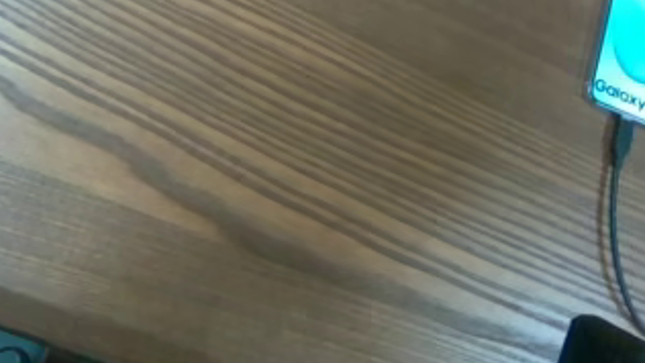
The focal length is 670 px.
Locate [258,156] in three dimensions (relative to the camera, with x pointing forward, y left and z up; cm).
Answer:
(39.5, 3.9, 1.6)

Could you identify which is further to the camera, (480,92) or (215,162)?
(480,92)

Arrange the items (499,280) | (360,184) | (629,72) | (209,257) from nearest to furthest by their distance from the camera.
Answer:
(209,257) < (360,184) < (499,280) < (629,72)

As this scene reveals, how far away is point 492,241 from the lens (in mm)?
446

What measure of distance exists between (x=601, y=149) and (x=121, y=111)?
0.323 metres

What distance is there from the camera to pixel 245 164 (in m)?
0.393

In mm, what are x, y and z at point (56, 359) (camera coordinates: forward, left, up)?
(326, 133, -89)

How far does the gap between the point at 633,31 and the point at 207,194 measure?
1.074ft

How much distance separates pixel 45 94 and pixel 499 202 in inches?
11.43

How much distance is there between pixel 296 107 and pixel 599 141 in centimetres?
21.7

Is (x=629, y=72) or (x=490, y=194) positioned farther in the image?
(x=629, y=72)

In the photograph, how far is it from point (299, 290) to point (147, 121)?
13.4 cm

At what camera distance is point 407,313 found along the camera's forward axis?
1.390 ft

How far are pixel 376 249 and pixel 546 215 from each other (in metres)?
0.122

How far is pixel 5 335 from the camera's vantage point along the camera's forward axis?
315 millimetres

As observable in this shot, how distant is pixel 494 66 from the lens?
0.452 meters

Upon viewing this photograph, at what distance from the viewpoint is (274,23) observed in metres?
0.402

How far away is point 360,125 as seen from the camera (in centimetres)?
41.8

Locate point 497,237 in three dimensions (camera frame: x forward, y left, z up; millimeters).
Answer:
(447, -110, -35)

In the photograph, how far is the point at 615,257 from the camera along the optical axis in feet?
1.559

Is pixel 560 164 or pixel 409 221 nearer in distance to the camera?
pixel 409 221

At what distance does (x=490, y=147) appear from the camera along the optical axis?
448mm

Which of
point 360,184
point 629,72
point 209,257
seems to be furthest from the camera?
point 629,72
